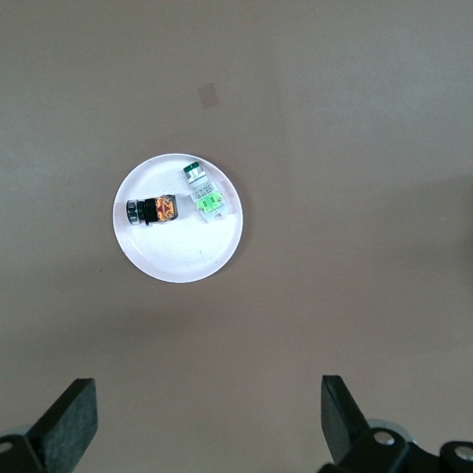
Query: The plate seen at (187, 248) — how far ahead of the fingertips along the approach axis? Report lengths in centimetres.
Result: about 40.4 centimetres
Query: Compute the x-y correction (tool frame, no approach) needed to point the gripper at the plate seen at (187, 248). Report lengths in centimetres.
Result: left by 6.1 centimetres; up by 1.5 centimetres
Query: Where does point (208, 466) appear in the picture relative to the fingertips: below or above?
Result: below
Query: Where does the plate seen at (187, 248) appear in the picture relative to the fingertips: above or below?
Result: above
